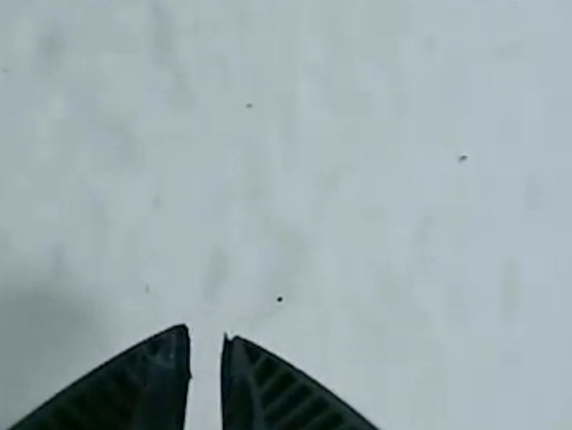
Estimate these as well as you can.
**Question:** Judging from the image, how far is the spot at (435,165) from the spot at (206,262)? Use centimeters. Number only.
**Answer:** 7.1

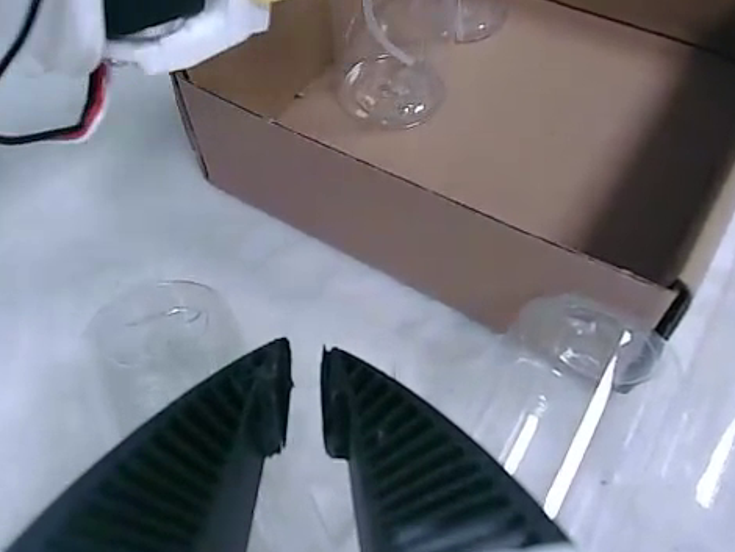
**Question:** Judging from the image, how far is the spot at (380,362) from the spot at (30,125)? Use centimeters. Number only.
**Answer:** 16.5

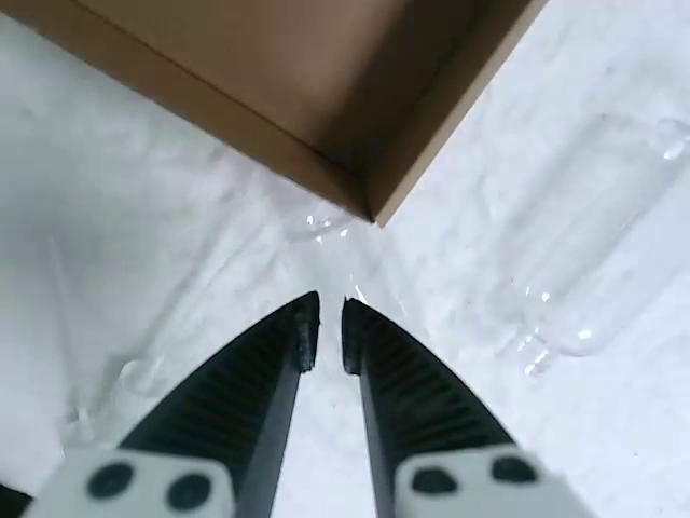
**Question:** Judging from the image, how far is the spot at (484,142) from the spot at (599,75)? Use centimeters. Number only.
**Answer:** 5.0

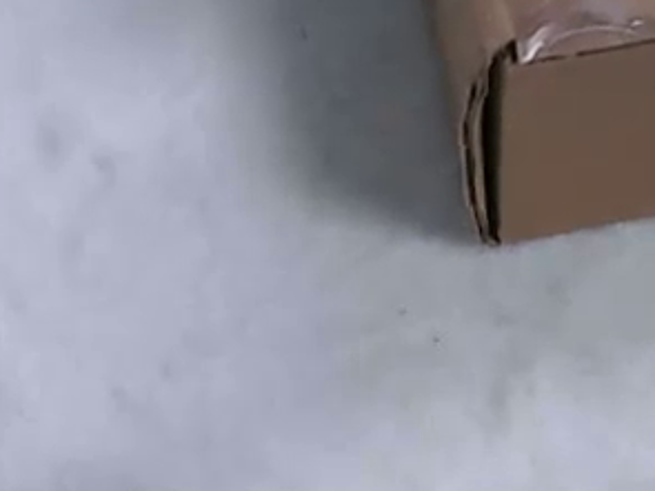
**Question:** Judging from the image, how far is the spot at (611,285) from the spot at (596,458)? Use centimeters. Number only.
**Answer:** 3.0

